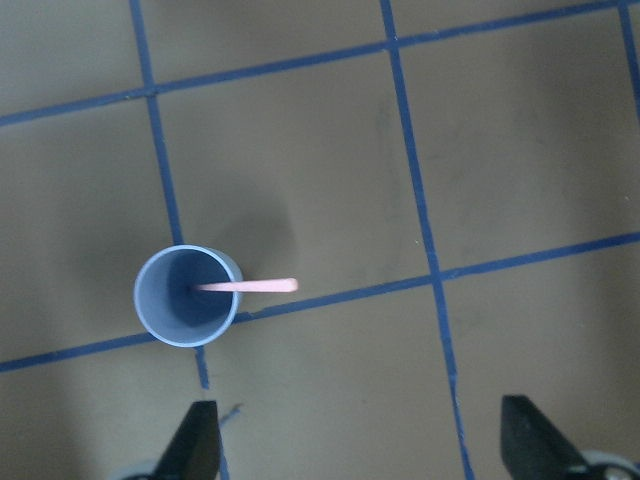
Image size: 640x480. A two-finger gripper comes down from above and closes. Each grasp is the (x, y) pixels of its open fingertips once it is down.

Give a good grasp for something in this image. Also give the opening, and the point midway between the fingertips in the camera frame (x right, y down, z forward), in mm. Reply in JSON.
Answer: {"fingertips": [[201, 349], [233, 245]], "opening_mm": 90, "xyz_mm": [-86, 47, 382]}

